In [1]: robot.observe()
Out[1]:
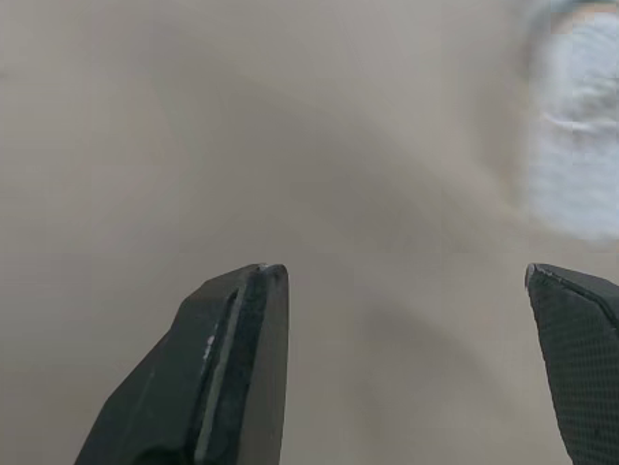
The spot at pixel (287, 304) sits 83 millimeters from the camera.
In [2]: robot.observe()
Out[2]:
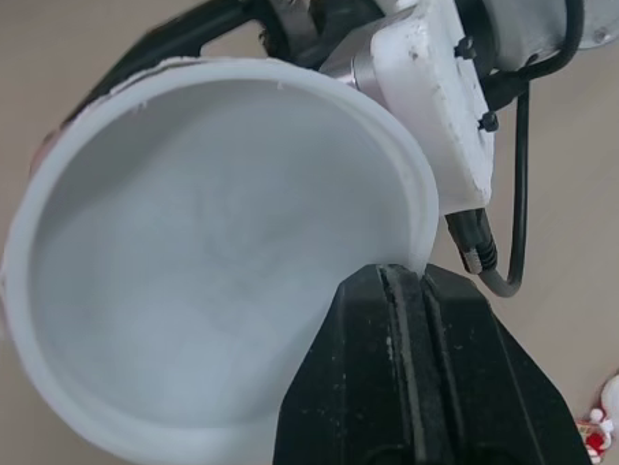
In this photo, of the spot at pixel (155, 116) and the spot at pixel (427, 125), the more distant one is the spot at pixel (427, 125).
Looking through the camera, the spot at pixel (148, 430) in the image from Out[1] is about 59 millimeters away.
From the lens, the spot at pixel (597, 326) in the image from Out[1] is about 71 millimeters away.
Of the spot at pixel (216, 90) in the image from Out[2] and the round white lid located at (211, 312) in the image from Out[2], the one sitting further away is the round white lid located at (211, 312) in the image from Out[2].
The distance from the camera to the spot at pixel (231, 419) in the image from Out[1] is 61 millimeters.
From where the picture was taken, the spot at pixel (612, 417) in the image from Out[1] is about 67 millimeters away.
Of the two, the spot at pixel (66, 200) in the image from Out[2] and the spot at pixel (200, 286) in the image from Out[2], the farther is the spot at pixel (200, 286) in the image from Out[2].
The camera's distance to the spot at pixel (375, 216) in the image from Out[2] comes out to 103 millimeters.
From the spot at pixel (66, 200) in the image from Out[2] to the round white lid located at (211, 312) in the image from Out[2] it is 35 millimeters.
